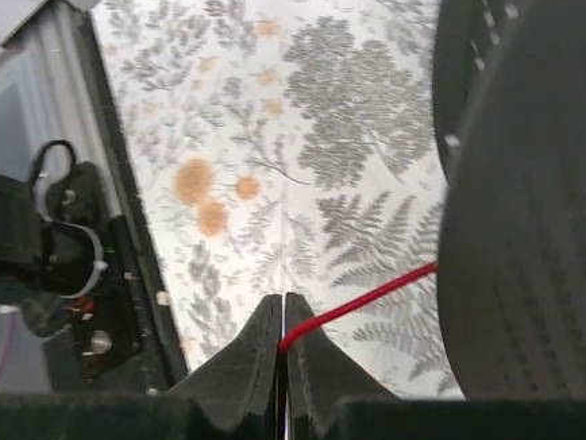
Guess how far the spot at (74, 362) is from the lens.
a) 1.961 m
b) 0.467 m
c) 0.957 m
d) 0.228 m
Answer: b
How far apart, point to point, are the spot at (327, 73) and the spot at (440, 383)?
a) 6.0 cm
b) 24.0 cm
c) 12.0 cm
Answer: b
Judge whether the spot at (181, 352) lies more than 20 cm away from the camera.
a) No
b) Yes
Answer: b
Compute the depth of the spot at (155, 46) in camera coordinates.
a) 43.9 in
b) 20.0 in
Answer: b
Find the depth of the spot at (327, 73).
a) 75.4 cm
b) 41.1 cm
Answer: b
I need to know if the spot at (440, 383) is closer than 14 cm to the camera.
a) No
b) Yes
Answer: a
